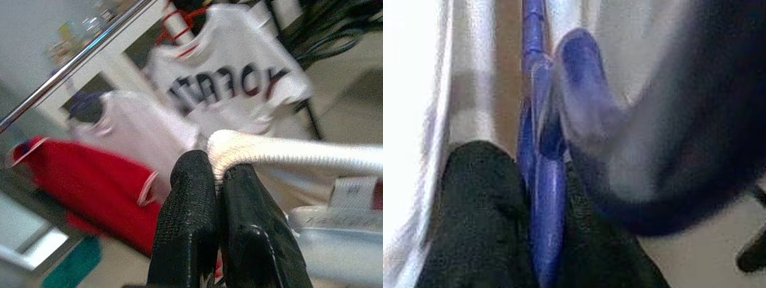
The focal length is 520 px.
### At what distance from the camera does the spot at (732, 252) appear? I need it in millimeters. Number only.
887

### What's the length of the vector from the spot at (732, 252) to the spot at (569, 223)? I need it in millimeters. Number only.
870

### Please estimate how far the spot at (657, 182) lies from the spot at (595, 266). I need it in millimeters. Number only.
13

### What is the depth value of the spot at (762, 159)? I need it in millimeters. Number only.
64

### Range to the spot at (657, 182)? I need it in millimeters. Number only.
68

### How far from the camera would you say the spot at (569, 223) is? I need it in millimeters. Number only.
71

